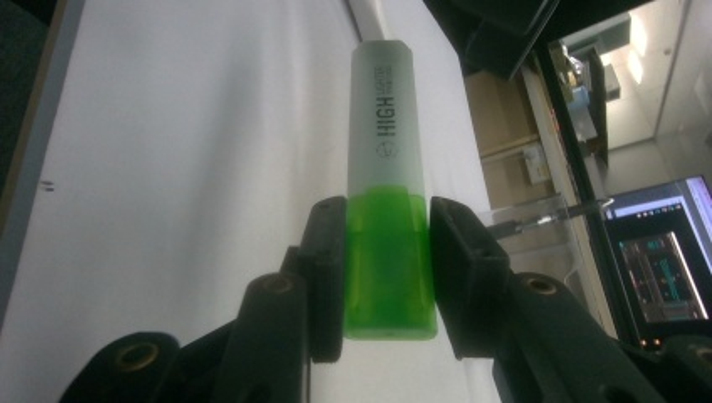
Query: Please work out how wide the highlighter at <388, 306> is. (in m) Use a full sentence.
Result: The highlighter at <388, 306> measures 0.019 metres across.
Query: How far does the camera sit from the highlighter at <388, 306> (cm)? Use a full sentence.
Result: From the viewpoint of this photo, the highlighter at <388, 306> is 7.8 centimetres away.
